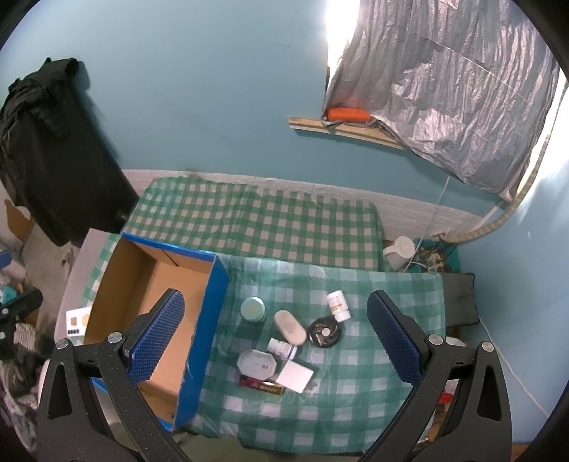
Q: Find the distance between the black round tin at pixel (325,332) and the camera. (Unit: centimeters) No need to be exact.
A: 35 cm.
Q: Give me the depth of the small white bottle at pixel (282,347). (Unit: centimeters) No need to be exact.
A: 34 cm.
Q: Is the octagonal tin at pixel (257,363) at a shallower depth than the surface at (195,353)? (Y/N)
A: N.
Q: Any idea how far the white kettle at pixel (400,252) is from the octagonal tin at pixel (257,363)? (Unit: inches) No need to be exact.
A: 35 in.
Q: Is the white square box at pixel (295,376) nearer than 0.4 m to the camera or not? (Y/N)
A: Y.
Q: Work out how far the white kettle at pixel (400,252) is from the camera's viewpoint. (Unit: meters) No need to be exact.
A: 0.93 m.
